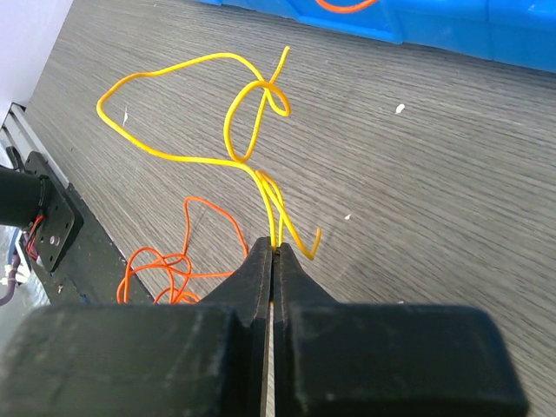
Operator: Distance, pixel 191,136 to pixel 339,379 in cm? Format: JSON
Robot: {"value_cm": 26.1}
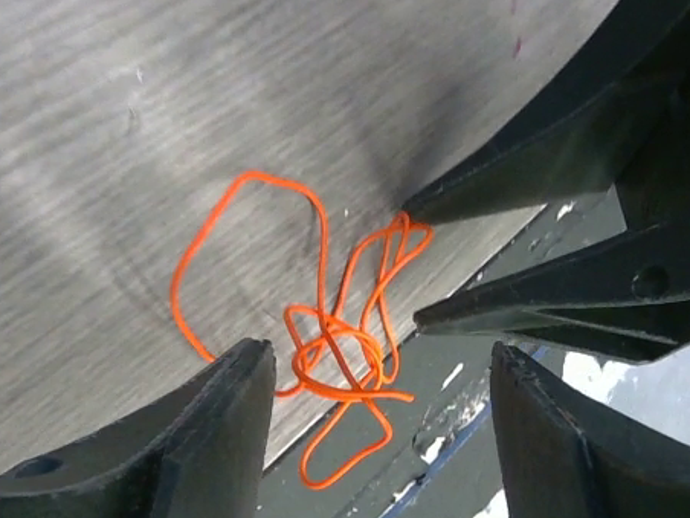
Operator: Distance, pixel 356,126 to pixel 278,463 in cm? Format: JSON
Robot: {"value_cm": 11.7}
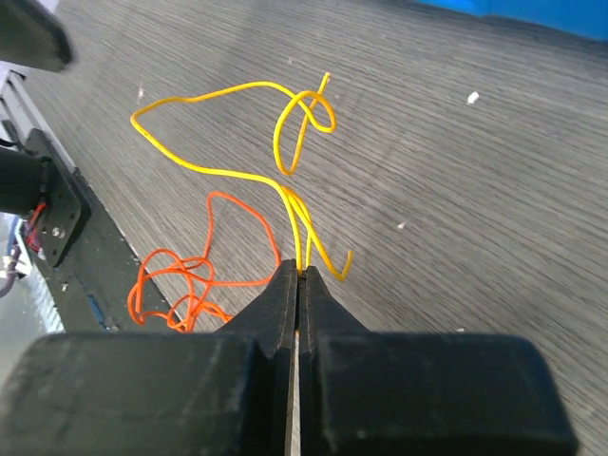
Operator: Distance, pixel 434,206 to pixel 34,81 in cm? Format: JSON
Robot: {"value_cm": 56.2}
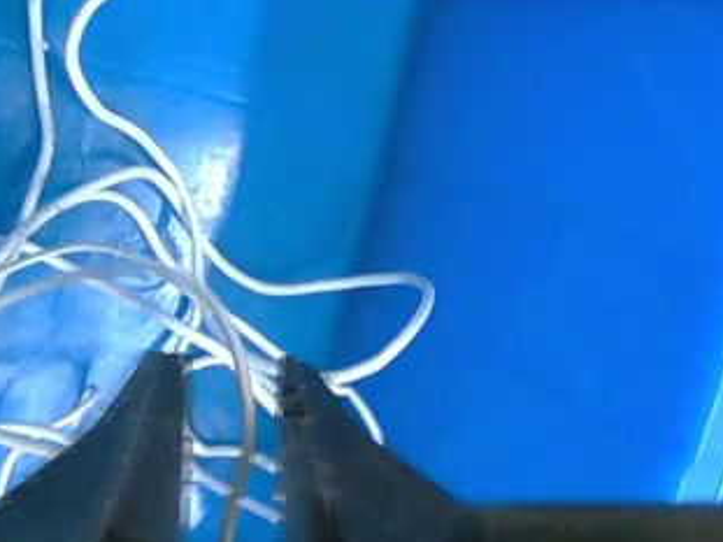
Operator: Distance, pixel 338,245 to pixel 226,98 in cm? Format: JSON
Robot: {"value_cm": 5.1}
